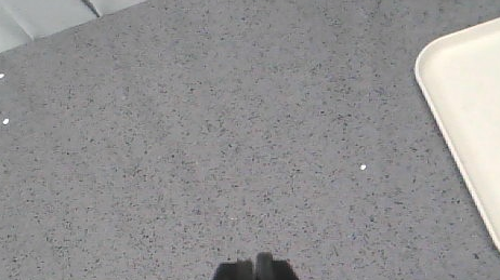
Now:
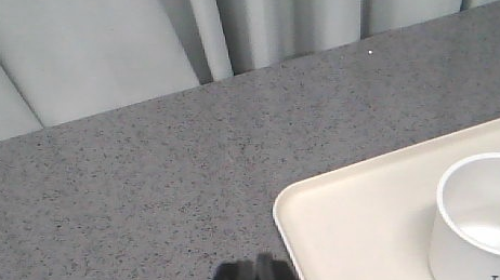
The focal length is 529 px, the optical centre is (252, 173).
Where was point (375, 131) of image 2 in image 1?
out of view
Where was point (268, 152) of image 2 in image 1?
[409, 6]
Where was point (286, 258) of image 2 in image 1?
[428, 119]
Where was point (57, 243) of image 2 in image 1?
[192, 105]
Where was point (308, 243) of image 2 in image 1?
[455, 103]
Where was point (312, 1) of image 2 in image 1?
out of view
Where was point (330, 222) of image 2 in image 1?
[481, 80]
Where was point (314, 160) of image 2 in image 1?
[463, 12]
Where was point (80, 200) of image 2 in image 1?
[210, 63]
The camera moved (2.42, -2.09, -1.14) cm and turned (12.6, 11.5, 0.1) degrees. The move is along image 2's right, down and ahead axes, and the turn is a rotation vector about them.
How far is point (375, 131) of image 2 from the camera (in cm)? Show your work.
Match in image 1: out of view, so can't triangulate
Depth by eye ≈ 55.7 cm
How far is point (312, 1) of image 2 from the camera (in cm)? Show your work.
Match in image 1: out of view, so can't triangulate
Depth by eye ≈ 64.5 cm
